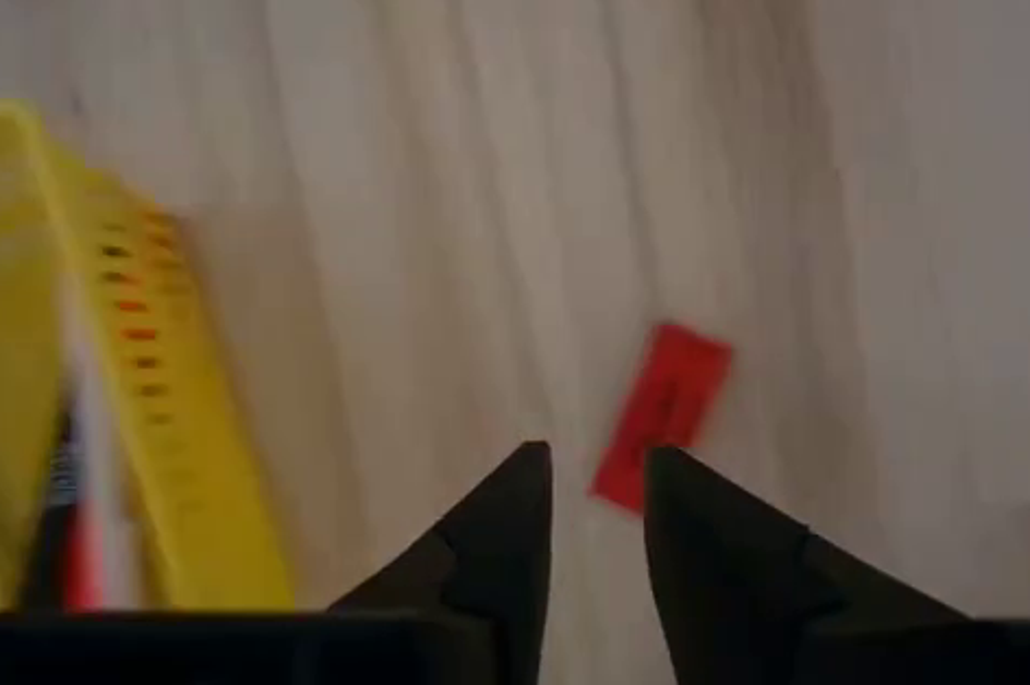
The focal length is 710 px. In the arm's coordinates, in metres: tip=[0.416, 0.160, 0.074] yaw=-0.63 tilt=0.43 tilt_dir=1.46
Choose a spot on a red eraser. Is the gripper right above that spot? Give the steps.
Red eraser: pixel (681, 376)
Going straight down, the gripper lands at: (651, 435)
Error right in the picture ≈ 0.009 m
Error up in the picture ≈ 0.015 m
Picture right, in the arm's axes = (cos(yaw), sin(yaw)) = (cos(-0.63), sin(-0.63)) = (0.808, -0.589)
Picture up, in the arm's axes = (-sin(yaw), cos(yaw)) = (0.589, 0.808)
Move = error right * picture right + error up * picture up = 0.009 * (0.808, -0.589) + 0.015 * (0.589, 0.808) = (0.016, 0.007) m
Target = tip + move = (0.416, 0.160) + (0.016, 0.007) = (0.432, 0.167) m
Distance to move = sqrt(0.016^2 + 0.007^2) = 0.017 m
Lined up (within 0.02 m)? 0.017 < 0.02, so yes
